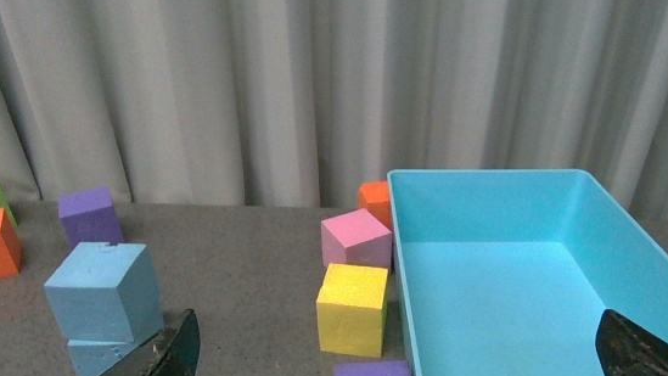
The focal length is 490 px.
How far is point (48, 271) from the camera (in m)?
0.582
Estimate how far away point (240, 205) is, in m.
0.734
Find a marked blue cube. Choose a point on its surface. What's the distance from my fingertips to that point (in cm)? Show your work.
Where the fingertips would meet: at (386, 323), depth ≈ 10.0 cm
Marked blue cube: at (102, 290), depth ≈ 37.4 cm
Ahead = object depth - fingertip depth = 37.4 - 10.0 = 27.4 cm
Right of the fingertips ≈ -19.9 cm
Down from the fingertips ≈ 3.7 cm
Total distance = sqrt(ahead^2 + right^2 + down^2) = sqrt(27.4^2 + (-19.9)^2 + 3.7^2) = 34.1 cm
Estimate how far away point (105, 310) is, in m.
0.385
